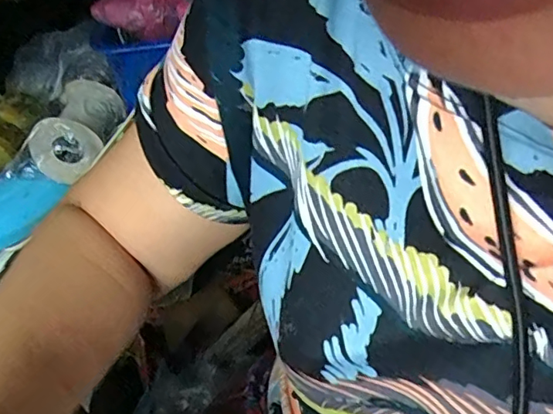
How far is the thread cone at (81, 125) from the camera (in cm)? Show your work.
Opposite edges: (108, 86), (42, 173)
True size: about 13.4 cm
Size in pixels = sqrt((108 - 42)^2 + (173 - 86)^2) = 109 px
Focal length: about 540 px
Distance = focal length * true size / size in pixels = 540 * 13.4 / 109 = 66.4 cm
